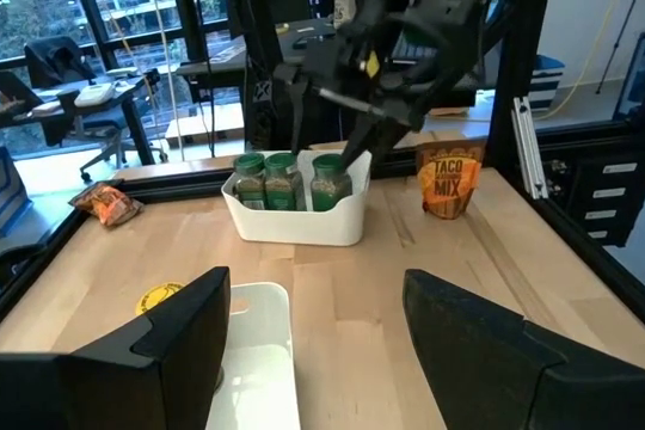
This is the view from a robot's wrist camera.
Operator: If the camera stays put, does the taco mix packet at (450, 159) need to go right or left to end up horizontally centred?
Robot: left
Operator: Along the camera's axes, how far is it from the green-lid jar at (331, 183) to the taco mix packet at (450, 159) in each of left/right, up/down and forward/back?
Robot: right 153 mm, up 31 mm, back 0 mm
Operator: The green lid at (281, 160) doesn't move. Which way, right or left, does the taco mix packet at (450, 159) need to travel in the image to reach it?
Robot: left
